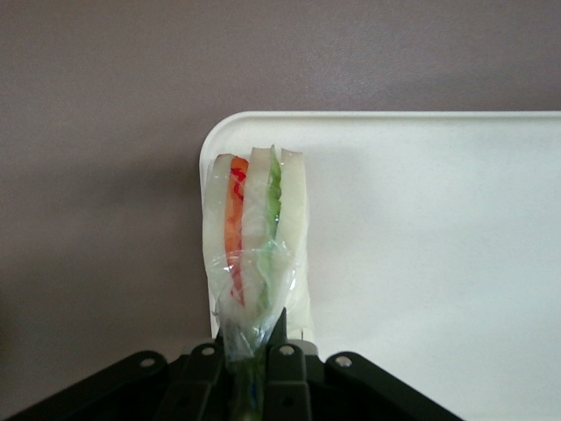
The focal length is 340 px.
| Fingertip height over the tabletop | 8.9 cm |
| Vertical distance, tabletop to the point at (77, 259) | 0.0 cm |
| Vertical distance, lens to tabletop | 23.2 cm |
